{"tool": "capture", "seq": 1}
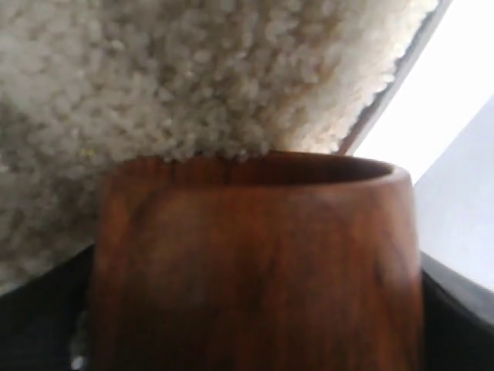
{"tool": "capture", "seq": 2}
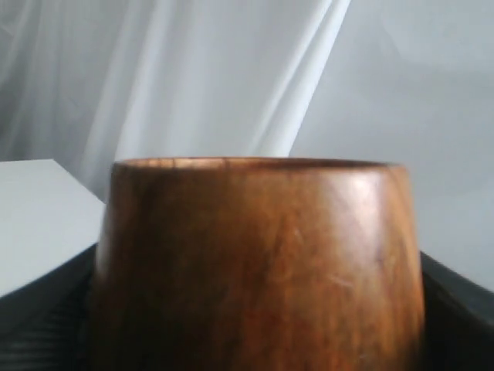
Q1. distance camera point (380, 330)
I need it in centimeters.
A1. 7.2

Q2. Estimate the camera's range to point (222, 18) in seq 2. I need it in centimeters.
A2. 68.9

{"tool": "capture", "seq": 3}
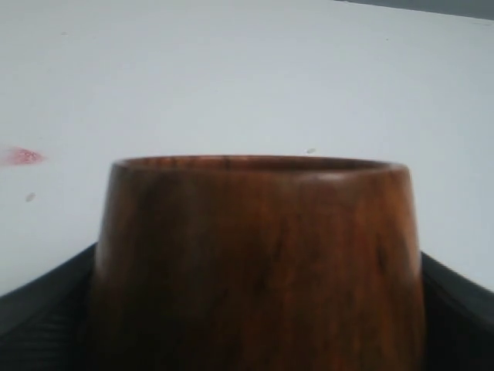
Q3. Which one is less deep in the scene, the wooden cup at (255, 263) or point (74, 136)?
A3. wooden cup at (255, 263)

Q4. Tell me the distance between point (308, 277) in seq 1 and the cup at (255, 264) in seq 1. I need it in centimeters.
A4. 1.0

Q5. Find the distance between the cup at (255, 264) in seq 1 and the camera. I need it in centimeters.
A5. 6.5

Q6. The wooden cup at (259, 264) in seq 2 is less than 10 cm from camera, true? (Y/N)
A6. Y.

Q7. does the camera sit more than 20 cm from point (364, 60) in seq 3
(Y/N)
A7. Y.

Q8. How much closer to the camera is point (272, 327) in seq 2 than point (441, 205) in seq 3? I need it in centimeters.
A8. 13.7

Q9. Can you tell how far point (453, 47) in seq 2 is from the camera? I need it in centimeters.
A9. 55.9

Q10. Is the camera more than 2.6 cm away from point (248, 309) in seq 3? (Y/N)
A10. Y.

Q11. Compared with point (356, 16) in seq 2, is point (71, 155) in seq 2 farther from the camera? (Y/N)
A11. Y.

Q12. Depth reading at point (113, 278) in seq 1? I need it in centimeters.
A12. 7.3

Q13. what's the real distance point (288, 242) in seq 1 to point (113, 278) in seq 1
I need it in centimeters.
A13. 3.5

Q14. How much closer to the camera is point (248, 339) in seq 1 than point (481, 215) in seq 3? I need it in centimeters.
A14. 13.6

